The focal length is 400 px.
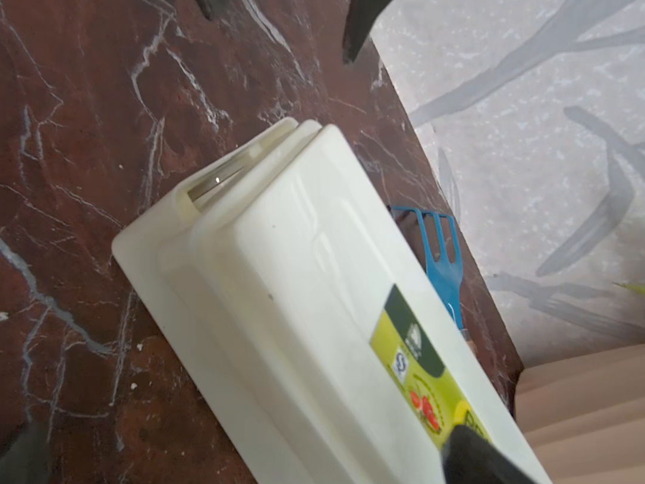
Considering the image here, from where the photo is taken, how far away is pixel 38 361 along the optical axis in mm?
140

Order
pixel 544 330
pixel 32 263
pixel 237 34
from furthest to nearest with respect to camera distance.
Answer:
pixel 544 330, pixel 237 34, pixel 32 263

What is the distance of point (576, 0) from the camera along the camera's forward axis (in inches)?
16.23

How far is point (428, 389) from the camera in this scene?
163 millimetres

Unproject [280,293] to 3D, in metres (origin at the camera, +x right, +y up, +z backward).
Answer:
(-0.013, -0.014, -0.116)

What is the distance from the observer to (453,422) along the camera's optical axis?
0.17m

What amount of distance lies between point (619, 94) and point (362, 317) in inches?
16.23

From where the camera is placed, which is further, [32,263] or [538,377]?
[538,377]

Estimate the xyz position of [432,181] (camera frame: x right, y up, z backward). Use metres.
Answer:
(0.115, 0.065, -0.475)

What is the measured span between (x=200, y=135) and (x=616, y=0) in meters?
0.40

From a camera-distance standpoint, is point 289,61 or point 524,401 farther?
point 524,401

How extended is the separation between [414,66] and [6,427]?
496 millimetres

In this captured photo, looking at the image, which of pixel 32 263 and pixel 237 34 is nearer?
pixel 32 263

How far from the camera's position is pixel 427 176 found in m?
0.47

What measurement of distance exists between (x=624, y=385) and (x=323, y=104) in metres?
0.34

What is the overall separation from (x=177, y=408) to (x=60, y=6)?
0.20 metres

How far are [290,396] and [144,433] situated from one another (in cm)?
8.4

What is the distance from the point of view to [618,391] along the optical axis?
402mm

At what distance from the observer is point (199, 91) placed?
23.8cm

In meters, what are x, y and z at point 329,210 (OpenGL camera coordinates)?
(0.001, 0.010, -0.140)

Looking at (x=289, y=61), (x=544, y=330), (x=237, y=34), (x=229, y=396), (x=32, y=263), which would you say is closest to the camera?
(x=32, y=263)

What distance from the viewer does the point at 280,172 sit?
12.9cm

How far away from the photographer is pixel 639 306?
488 mm
